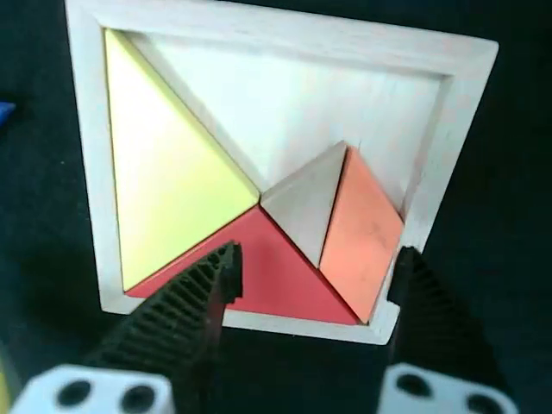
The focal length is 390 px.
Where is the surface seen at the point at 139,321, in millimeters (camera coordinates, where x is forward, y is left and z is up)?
(93, 31, -28)

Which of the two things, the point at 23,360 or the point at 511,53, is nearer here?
the point at 511,53

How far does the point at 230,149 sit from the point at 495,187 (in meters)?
0.094

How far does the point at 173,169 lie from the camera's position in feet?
0.449

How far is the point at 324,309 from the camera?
0.159m

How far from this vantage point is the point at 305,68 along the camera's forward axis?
0.121m

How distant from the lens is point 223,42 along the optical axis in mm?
118

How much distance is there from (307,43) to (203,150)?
4.8 cm

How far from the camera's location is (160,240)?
0.151 metres

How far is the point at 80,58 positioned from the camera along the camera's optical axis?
12.2 cm

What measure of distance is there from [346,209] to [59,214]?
109 millimetres

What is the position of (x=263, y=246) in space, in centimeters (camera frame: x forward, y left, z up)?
(14.9, 0.3, -1.7)

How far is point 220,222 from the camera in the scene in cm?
14.6

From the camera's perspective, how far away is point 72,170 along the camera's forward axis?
0.143 m

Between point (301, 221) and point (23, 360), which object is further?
point (23, 360)

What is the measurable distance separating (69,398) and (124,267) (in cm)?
9.0

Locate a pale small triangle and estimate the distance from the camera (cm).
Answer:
[306,207], 14.0 cm

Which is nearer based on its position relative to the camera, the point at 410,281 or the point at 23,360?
the point at 410,281
